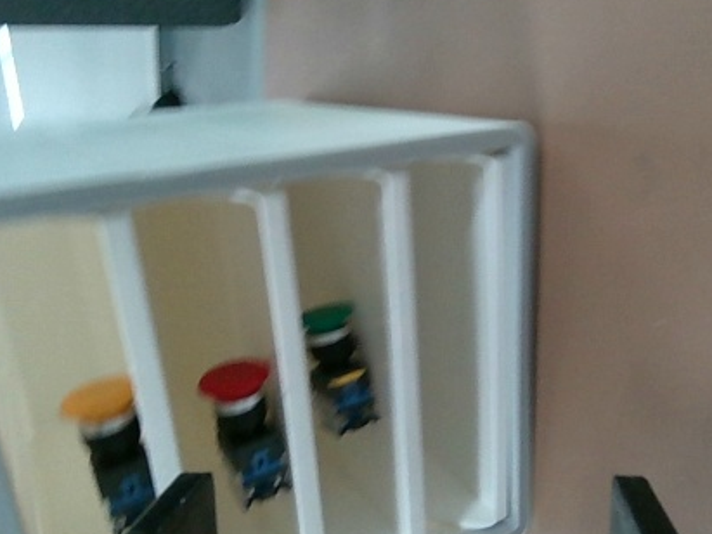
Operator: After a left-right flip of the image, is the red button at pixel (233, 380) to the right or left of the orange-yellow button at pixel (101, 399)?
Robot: Left
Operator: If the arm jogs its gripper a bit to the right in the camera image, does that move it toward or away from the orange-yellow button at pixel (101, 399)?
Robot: Away from
